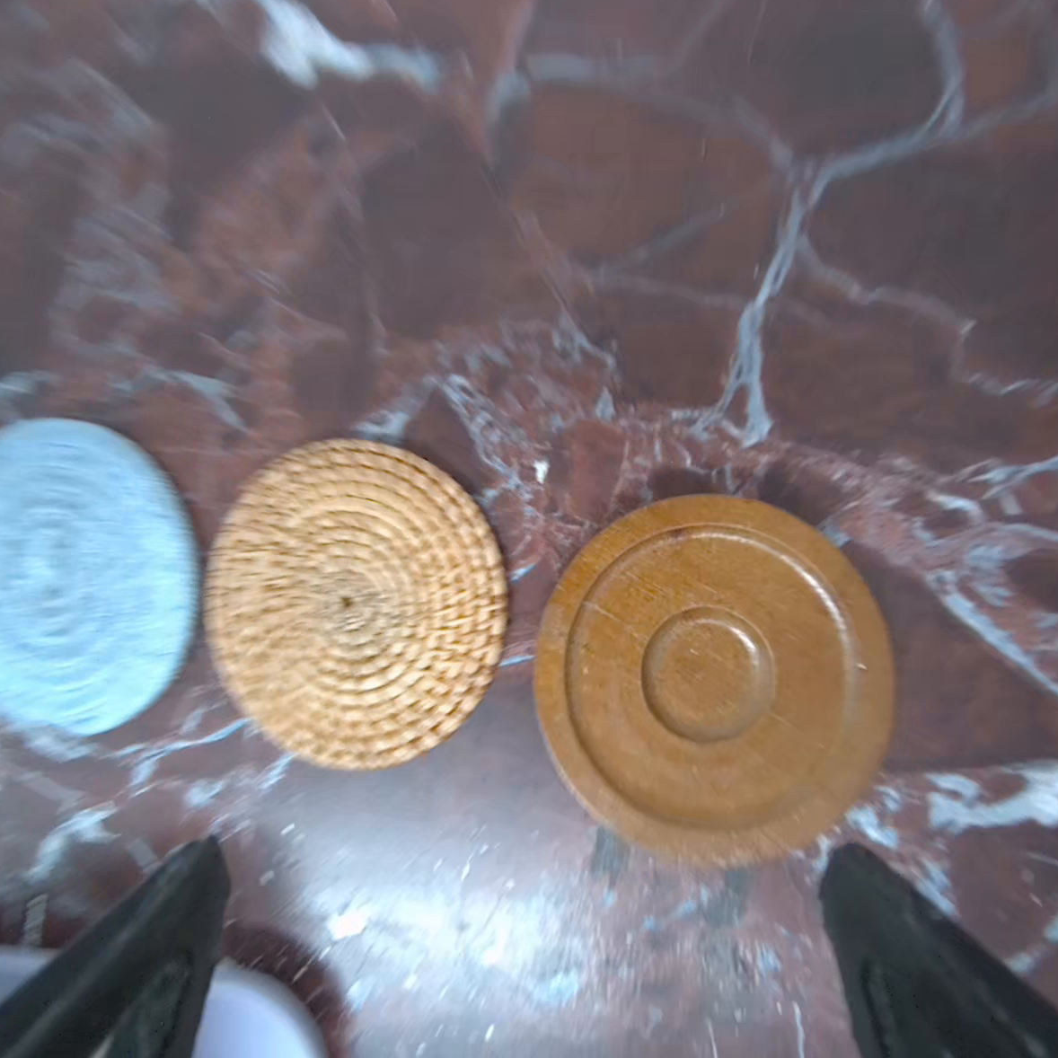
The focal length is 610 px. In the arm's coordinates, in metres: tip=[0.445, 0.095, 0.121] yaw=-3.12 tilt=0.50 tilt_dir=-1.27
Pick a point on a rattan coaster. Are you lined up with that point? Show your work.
Rattan coaster: pixel (355, 599)
Going straight down, the gripper lands at: (557, 691)
Gap right in the image ≈ -0.070 m
Gap up in the image ≈ 0.028 m
Image right, in the arm's axes = (cos(yaw), sin(yaw)) = (cos(-3.12), sin(-3.12)) = (-1.000, -0.022)
Image up, in the arm's axes = (-sin(yaw), cos(yaw)) = (0.022, -1.000)
Move = gap right × image right + gap up × image up = -0.070 × (-1.000, -0.022) + 0.028 × (0.022, -1.000) = (0.071, -0.026) m
Goal = tip + move = (0.445, 0.095) + (0.071, -0.026) = (0.516, 0.069) m
Distance to move = √(0.071² + (-0.026)²) = 0.076 m
Lined up (within 0.02 m)? 0.076 ≥ 0.02, so no
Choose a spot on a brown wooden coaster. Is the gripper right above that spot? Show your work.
Brown wooden coaster: pixel (714, 648)
Going straight down, the gripper lands at: (557, 691)
Gap right in the image ≈ 0.049 m
Gap up in the image ≈ 0.014 m
Image right, in the arm's axes = (cos(yaw), sin(yaw)) = (cos(-3.12), sin(-3.12)) = (-1.000, -0.022)
Image up, in the arm's axes = (-sin(yaw), cos(yaw)) = (0.022, -1.000)
Move = gap right × image right + gap up × image up = 0.049 × (-1.000, -0.022) + 0.014 × (0.022, -1.000) = (-0.049, -0.015) m
Goal = tip + move = (0.445, 0.095) + (-0.049, -0.015) = (0.396, 0.080) m
Distance to move = √((-0.049)² + (-0.015)²) = 0.051 m
Lined up (within 0.02 m)? 0.051 ≥ 0.02, so no
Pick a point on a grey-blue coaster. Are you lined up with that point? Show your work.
Grey-blue coaster: pixel (62, 528)
Going straight down, the gripper lands at: (557, 691)
Gap right in the image ≈ -0.182 m
Gap up in the image ≈ 0.051 m
Image right, in the arm's axes = (cos(yaw), sin(yaw)) = (cos(-3.12), sin(-3.12)) = (-1.000, -0.022)
Image up, in the arm's axes = (-sin(yaw), cos(yaw)) = (0.022, -1.000)
Move = gap right × image right + gap up × image up = -0.182 × (-1.000, -0.022) + 0.051 × (0.022, -1.000) = (0.183, -0.047) m
Goal = tip + move = (0.445, 0.095) + (0.183, -0.047) = (0.628, 0.048) m
Distance to move = √(0.183² + (-0.047)²) = 0.189 m
Lined up (within 0.02 m)? 0.189 ≥ 0.02, so no
